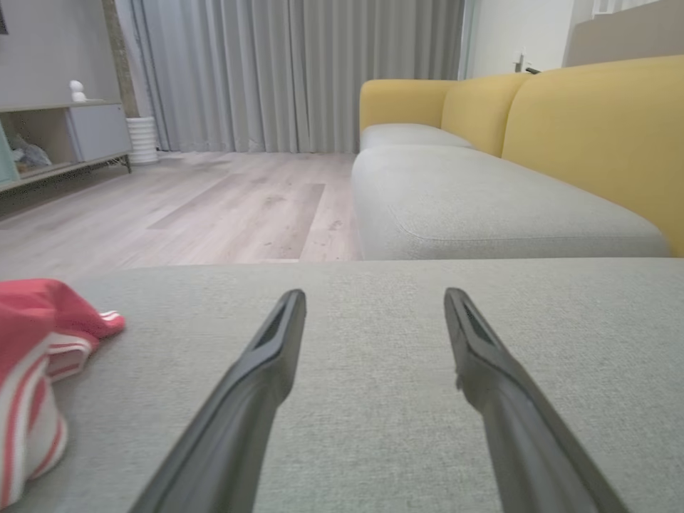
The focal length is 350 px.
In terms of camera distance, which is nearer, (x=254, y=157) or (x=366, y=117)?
(x=366, y=117)

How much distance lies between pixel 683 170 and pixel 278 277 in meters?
0.830

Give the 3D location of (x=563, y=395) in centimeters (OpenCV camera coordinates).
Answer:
(14.4, 9.0, 20.9)

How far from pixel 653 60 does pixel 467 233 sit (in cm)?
74.3

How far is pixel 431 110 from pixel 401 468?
283.1cm

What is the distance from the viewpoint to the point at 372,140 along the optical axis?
6.481 feet

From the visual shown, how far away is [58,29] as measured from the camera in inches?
96.83

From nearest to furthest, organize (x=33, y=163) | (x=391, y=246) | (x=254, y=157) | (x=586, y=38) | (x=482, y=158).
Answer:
(x=391, y=246) → (x=482, y=158) → (x=586, y=38) → (x=33, y=163) → (x=254, y=157)

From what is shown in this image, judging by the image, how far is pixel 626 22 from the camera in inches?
46.76

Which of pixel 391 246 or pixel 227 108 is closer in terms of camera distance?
pixel 391 246

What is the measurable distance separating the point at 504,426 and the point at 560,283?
1.091 ft

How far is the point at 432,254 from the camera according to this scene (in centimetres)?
59.6

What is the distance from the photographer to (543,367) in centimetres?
23.2

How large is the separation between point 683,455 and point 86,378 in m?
0.380

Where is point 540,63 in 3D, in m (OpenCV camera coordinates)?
(1.060, -1.037, 1.795)

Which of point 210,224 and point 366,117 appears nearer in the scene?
point 210,224

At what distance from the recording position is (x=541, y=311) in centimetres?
29.7

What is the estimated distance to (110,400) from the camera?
0.751 ft

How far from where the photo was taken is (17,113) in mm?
2132

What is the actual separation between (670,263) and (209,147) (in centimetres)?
386.1

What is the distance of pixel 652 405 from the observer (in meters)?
0.197

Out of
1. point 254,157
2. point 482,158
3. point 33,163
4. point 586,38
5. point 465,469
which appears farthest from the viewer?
point 254,157

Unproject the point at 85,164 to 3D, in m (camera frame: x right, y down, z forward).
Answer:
(-1.557, -0.560, 2.230)
